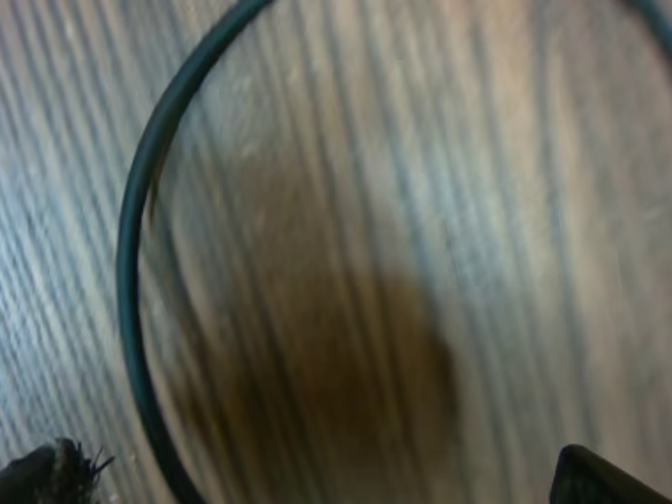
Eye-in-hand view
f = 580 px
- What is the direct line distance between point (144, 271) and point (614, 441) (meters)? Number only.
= 0.112
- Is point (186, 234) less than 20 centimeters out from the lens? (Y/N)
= Y.
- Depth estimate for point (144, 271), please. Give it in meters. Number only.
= 0.117
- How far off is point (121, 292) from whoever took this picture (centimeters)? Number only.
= 11.7
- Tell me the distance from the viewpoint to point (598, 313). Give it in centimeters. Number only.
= 12.8
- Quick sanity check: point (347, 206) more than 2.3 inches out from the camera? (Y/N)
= Y.
